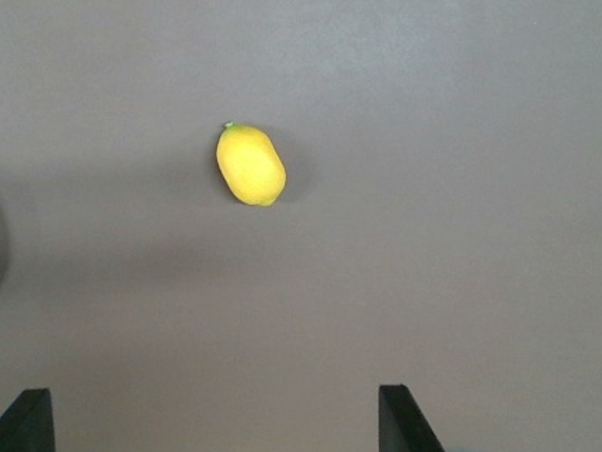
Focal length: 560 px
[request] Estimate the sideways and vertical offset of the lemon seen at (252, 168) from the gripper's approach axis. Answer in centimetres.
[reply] Right: 1.3 cm, up: 3.9 cm.
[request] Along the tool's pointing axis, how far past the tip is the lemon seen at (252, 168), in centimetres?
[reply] 39.2 cm.
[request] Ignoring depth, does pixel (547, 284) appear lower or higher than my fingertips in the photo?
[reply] Higher.
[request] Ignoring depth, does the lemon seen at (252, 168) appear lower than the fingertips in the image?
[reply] No.
